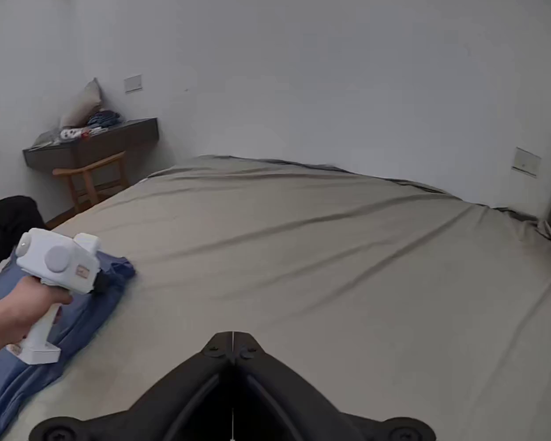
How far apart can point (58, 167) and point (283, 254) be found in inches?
51.03

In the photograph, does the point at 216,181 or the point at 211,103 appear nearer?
the point at 216,181

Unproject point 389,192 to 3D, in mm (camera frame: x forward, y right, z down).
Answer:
(935, 454, -111)

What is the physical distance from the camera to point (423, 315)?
42.0cm

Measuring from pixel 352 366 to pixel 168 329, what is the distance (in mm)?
311

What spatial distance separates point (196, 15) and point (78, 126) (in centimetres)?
103.1

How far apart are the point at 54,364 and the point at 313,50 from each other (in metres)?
1.298

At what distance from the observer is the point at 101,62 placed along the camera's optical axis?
48.62 inches

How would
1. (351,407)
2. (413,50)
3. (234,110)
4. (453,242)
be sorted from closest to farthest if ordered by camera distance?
(351,407)
(453,242)
(413,50)
(234,110)

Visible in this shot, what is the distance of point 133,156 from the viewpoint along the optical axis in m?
1.531

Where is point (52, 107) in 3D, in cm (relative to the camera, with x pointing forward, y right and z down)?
(125.3, -163.3, -90.3)

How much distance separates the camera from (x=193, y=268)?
52.0 centimetres

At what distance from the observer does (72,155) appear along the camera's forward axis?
90.0cm

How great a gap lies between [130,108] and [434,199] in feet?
5.821

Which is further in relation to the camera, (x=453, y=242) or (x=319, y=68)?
(x=319, y=68)

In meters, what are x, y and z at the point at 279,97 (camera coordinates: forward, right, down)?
(1.073, 0.032, -0.564)

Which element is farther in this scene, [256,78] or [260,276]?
[256,78]

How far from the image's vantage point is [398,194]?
92.7cm

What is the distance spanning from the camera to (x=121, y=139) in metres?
1.132

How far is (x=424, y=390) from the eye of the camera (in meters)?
0.288

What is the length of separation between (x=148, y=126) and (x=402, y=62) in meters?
1.371

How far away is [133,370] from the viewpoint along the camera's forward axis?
297mm

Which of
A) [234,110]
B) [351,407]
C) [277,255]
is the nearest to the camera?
[351,407]
